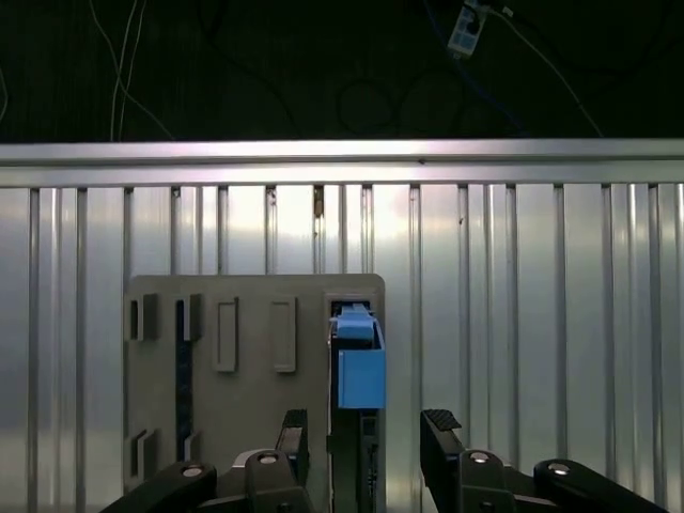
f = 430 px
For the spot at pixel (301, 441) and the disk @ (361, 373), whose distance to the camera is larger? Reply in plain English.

Probably the disk @ (361, 373).

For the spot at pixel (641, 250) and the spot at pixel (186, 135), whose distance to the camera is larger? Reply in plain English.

Probably the spot at pixel (186, 135).

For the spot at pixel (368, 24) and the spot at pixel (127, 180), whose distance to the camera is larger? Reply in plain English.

Probably the spot at pixel (368, 24).

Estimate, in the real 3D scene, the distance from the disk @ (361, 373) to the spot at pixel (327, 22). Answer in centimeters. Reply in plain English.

approx 124.6 cm

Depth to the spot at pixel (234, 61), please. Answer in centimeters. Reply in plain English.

Estimated at 120.8 cm.

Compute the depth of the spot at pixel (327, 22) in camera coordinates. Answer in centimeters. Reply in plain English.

I'd estimate 120.0 cm.

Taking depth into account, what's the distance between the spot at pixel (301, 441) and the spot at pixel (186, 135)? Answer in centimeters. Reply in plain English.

approx 123.3 cm

